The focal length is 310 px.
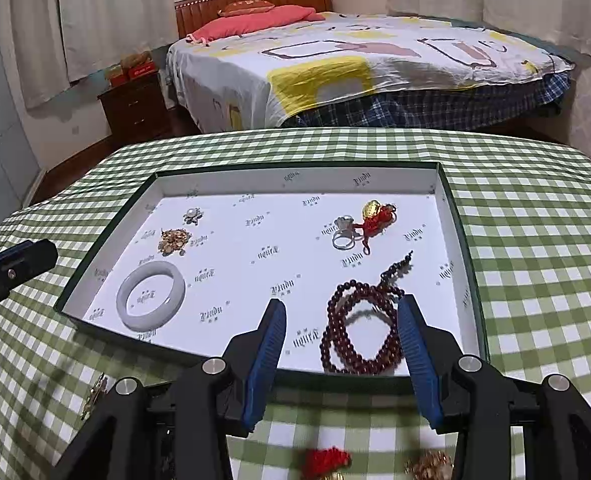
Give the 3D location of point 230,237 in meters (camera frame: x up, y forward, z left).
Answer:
(0.002, 0.288, 0.062)

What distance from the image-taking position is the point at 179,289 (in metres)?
0.241

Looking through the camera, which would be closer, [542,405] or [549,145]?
[542,405]

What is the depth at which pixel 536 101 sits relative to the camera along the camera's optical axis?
85.6cm

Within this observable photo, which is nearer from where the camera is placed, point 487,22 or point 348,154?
point 348,154

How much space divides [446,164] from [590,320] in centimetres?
25.3

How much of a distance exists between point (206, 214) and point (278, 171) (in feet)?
0.292

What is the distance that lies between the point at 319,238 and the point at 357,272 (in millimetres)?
51

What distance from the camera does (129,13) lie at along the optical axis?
1567 millimetres

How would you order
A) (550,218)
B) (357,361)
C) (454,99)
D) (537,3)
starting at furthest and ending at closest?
(537,3), (454,99), (550,218), (357,361)

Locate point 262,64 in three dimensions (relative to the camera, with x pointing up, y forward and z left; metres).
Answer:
(0.367, 0.576, 0.082)

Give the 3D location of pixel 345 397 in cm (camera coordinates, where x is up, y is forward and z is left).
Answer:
(-9.4, 16.6, -2.7)

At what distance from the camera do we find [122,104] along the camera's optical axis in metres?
1.754

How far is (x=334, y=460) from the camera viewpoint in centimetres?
13.0

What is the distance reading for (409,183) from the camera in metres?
0.286

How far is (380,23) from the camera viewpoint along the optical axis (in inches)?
48.47

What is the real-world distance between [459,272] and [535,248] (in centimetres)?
9.9

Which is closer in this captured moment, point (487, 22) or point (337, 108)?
point (337, 108)

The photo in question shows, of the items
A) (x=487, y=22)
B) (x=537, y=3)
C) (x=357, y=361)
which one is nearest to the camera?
(x=357, y=361)

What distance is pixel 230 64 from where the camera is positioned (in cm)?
64.9

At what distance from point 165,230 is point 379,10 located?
94.00 inches

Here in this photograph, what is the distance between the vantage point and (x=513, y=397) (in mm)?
58

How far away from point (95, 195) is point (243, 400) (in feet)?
1.582
